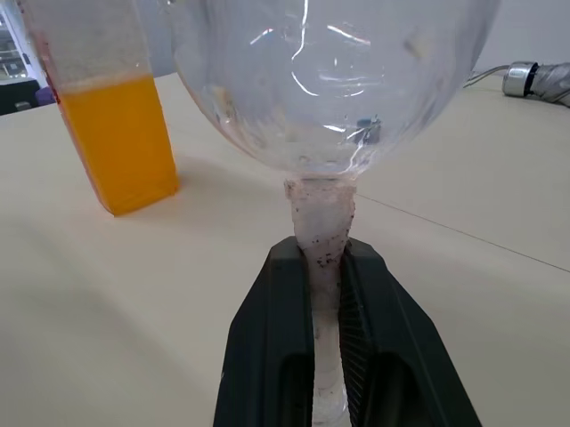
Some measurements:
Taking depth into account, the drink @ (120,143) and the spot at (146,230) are 63 millimetres apart.
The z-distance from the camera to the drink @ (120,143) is 242 millimetres.
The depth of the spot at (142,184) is 265 millimetres.
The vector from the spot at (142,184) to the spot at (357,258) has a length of 225 millimetres.
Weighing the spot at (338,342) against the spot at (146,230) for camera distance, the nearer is the spot at (338,342).
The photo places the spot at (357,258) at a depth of 79 millimetres.
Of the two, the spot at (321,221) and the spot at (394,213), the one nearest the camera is the spot at (321,221).
